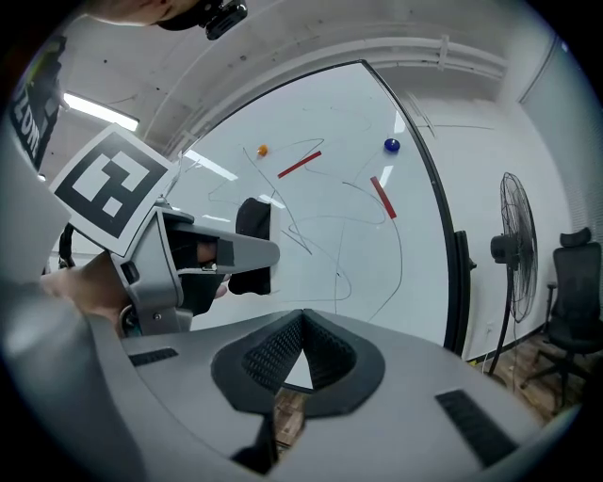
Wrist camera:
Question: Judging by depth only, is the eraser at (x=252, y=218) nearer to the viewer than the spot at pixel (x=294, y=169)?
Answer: yes

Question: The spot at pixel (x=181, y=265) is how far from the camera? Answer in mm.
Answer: approx. 84 mm

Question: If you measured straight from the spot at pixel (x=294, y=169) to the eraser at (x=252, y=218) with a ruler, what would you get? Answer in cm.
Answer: approx. 17.9 cm

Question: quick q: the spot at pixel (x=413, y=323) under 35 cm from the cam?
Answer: yes

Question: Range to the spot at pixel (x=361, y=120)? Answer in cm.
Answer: approx. 24.1 cm

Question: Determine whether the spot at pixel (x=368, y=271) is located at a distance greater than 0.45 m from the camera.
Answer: no

